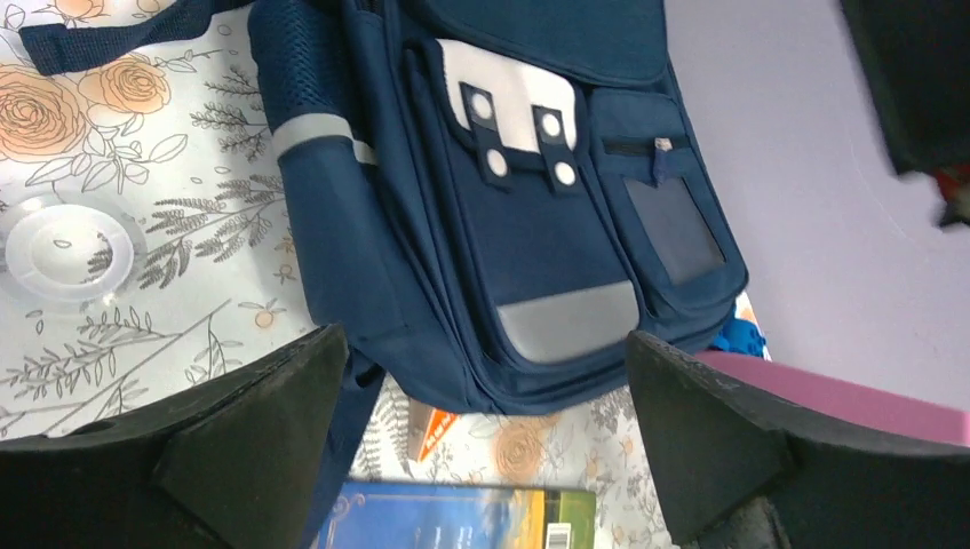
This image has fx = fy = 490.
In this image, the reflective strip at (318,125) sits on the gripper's left.
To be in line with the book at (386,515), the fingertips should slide 5cm left.
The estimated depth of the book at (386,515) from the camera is 27cm.
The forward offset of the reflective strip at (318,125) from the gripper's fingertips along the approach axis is 10cm.
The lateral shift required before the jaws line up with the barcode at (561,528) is 5cm right.
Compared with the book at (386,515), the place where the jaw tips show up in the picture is higher.
